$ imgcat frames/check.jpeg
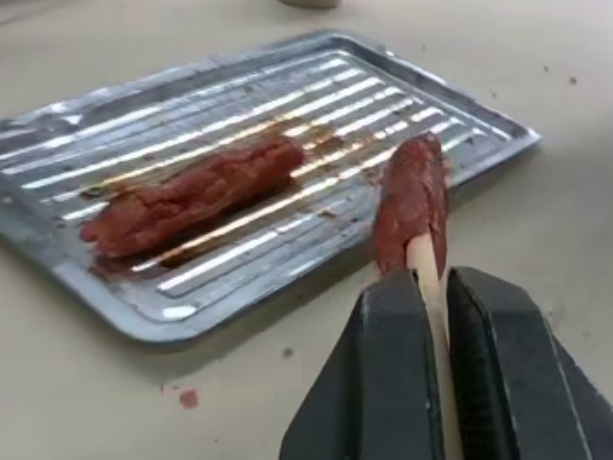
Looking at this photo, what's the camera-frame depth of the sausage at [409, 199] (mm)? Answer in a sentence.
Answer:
It's 132 mm away.
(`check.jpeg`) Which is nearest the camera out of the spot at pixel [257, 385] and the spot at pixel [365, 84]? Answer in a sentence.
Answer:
The spot at pixel [257, 385] is closer to the camera.
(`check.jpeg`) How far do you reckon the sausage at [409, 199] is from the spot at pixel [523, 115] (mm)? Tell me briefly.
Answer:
Just about 247 mm.
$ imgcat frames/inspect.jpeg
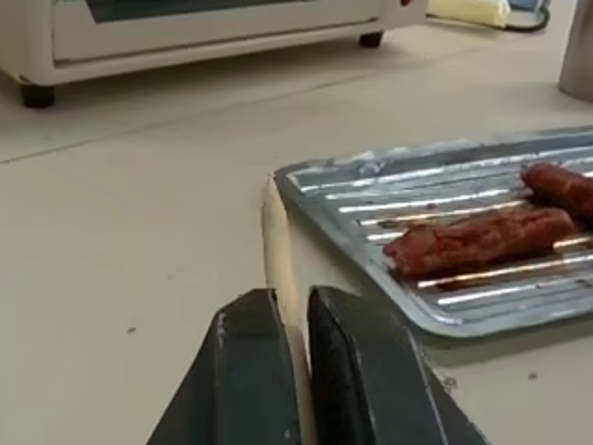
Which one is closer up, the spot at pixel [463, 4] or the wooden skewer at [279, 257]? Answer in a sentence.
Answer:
I'd say the wooden skewer at [279, 257].
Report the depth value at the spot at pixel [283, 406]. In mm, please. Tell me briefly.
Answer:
Looks like 68 mm.
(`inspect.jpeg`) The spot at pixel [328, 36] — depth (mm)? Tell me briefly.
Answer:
523 mm from the camera.
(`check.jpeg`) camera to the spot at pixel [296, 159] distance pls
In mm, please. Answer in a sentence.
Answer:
The camera is 267 mm from the spot at pixel [296, 159].
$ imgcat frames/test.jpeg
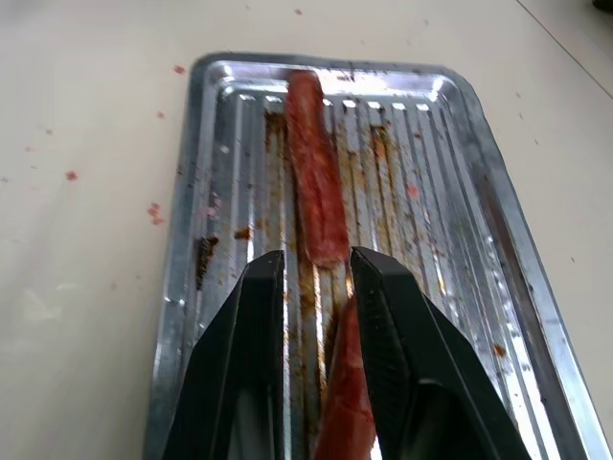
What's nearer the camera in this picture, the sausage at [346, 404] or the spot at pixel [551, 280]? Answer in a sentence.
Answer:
That would be the sausage at [346, 404].
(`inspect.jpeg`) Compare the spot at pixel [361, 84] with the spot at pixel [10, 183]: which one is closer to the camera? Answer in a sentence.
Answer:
I'd say the spot at pixel [10, 183].
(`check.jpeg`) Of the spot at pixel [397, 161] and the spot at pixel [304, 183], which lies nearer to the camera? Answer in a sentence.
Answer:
The spot at pixel [397, 161] is nearer the lens.
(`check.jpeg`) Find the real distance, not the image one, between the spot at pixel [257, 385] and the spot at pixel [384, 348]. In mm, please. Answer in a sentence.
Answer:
I'd say 112 mm.
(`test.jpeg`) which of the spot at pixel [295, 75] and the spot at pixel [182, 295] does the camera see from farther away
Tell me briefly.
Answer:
The spot at pixel [295, 75], by depth.
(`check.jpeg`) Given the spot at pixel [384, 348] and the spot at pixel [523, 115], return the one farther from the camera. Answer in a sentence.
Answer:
It's the spot at pixel [523, 115].
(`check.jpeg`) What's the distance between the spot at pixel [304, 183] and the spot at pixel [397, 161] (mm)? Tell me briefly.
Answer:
Close to 112 mm.
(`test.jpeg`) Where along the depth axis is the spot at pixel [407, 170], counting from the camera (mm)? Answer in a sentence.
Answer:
The spot at pixel [407, 170] sits about 180 mm away.
